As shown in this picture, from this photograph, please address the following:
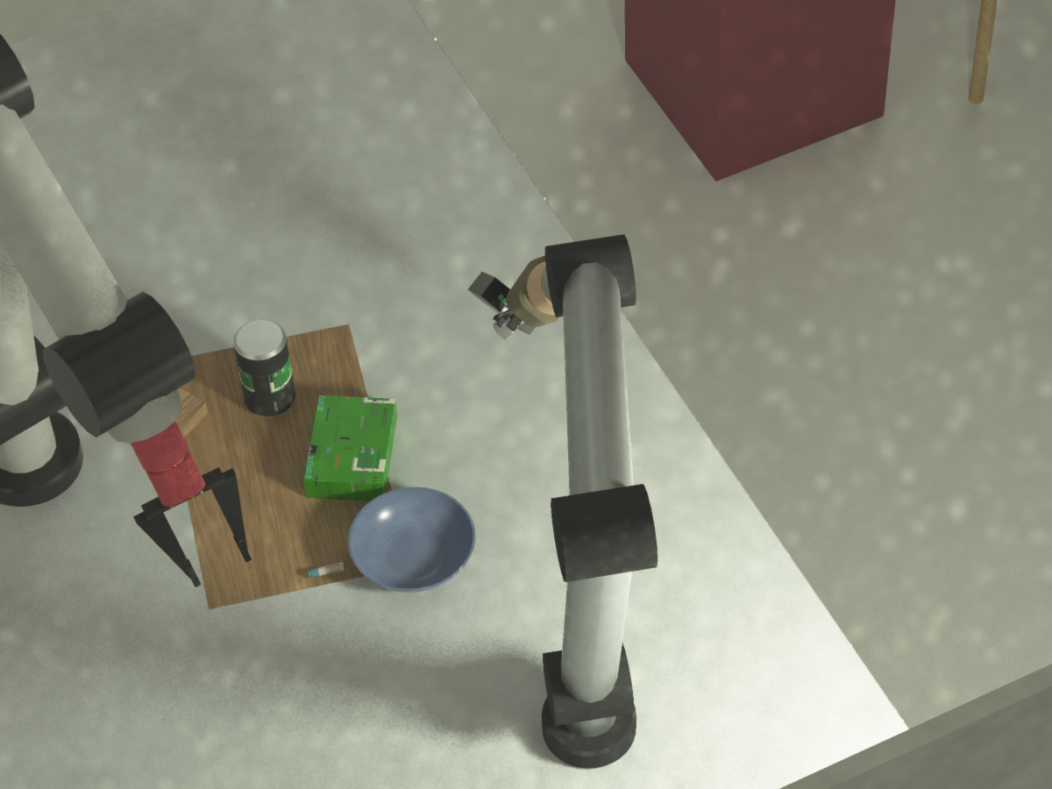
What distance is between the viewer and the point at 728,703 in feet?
10.161

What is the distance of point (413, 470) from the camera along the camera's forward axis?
130.98 inches

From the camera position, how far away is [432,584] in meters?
3.199

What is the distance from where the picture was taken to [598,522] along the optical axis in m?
2.536

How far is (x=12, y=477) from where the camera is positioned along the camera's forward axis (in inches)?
129.80

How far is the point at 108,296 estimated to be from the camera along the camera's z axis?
2668mm

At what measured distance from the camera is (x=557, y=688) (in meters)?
2.960

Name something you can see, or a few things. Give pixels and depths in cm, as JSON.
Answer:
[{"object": "box", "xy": [350, 448], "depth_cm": 330.4}, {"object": "can", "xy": [264, 367], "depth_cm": 330.6}]

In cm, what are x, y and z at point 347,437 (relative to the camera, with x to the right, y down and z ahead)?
(-22.3, 5.3, 331.5)

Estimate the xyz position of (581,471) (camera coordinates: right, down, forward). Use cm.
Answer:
(5.5, 7.6, 262.4)

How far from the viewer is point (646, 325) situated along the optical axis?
4567 mm

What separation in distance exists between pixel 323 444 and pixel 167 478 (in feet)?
1.888

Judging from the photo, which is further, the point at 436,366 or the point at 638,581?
the point at 436,366

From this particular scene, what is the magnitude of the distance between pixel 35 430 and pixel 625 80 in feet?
6.456

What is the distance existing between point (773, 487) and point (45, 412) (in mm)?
1497

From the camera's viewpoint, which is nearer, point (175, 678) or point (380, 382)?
point (175, 678)

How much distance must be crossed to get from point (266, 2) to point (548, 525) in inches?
40.86

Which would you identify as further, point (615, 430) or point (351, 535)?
point (351, 535)
